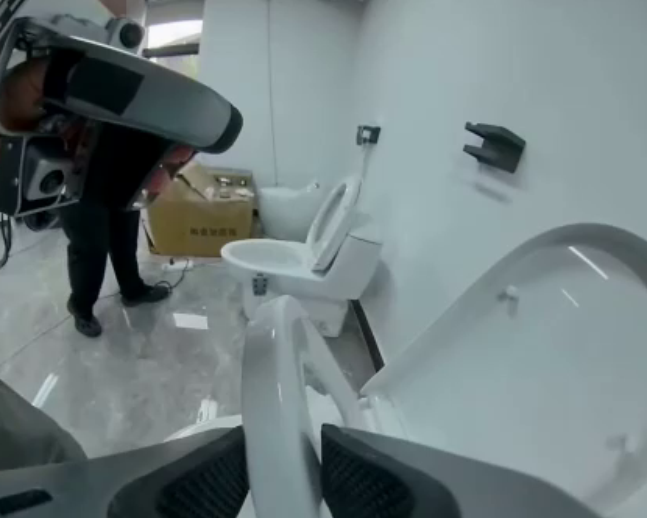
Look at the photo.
Prompt: What distance is the spot at (382, 412) from the camera at (inches)? Tell me briefly.
Response: Around 16.8 in.

Prompt: What distance is the spot at (499, 245) from the camera at (inches)? Tell me briefly.
Response: Around 24.2 in.

Prompt: What distance is the spot at (231, 220) from the camera at (inches)? Tell me briefly.
Response: Around 66.7 in.

